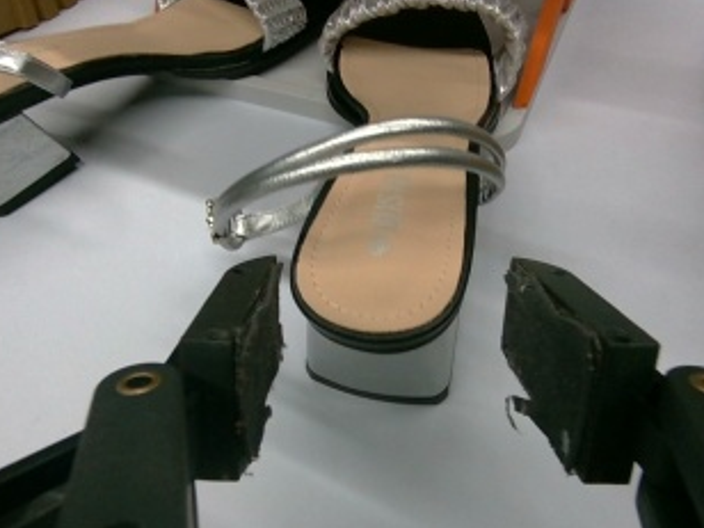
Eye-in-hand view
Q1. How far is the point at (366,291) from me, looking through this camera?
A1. 14.1 centimetres

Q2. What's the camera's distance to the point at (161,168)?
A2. 25.7 centimetres

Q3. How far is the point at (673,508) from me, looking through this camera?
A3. 6.5 centimetres

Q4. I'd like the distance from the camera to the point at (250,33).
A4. 27.8 centimetres

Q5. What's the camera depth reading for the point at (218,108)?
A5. 28.5 centimetres

